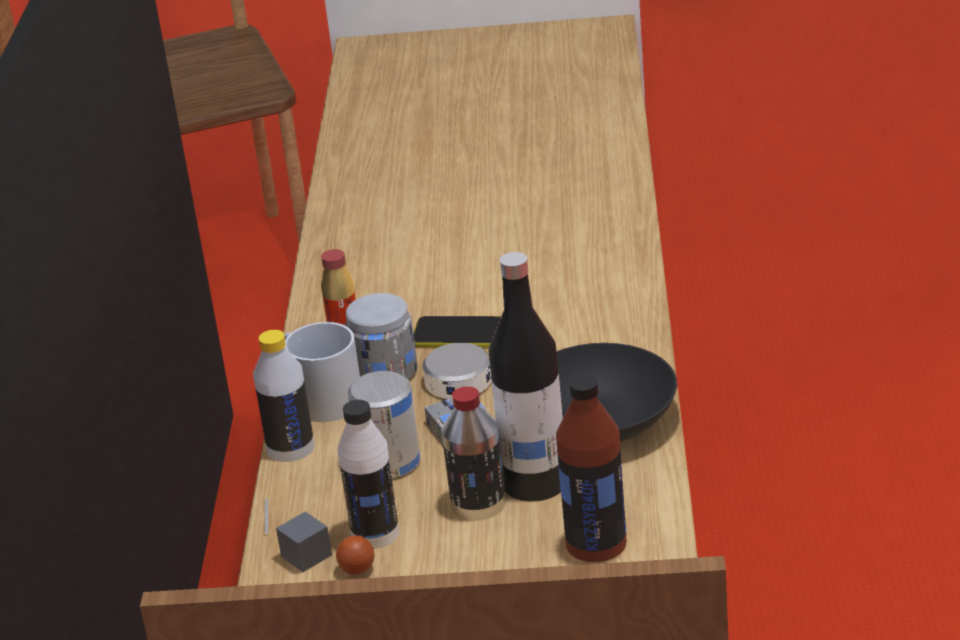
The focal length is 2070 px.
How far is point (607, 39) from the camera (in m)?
3.434
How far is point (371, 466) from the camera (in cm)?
227.2
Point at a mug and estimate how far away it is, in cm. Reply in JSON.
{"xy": [325, 366], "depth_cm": 251.2}
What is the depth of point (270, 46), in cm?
544.9
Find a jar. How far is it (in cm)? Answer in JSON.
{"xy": [382, 334], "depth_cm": 256.2}
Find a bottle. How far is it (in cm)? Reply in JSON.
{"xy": [590, 476], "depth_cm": 221.2}
